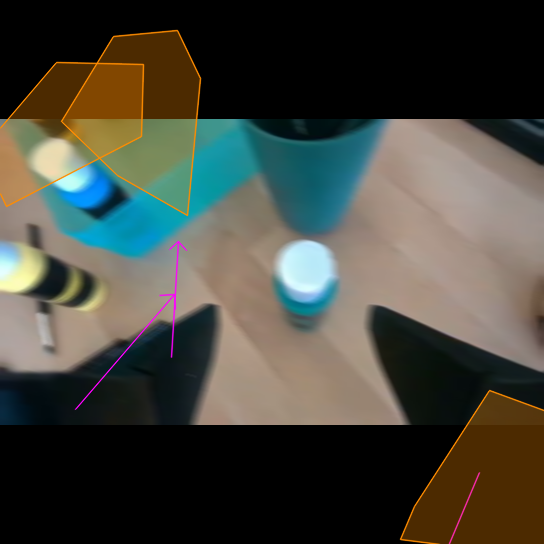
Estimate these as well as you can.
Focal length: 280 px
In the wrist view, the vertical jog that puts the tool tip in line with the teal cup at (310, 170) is 2 inches up.
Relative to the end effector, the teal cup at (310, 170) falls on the right.
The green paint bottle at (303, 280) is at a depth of 5 inches.
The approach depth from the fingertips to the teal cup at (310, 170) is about 2 inches.
